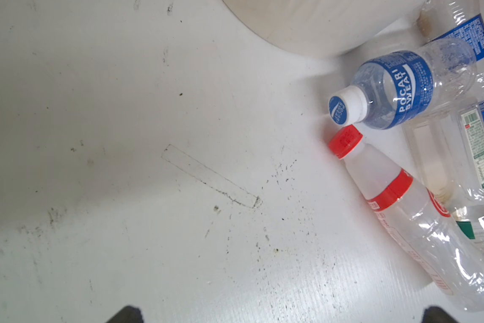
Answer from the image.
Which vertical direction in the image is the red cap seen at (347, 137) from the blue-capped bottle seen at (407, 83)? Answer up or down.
down
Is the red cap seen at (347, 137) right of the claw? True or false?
true
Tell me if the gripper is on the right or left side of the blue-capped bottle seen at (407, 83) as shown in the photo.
left
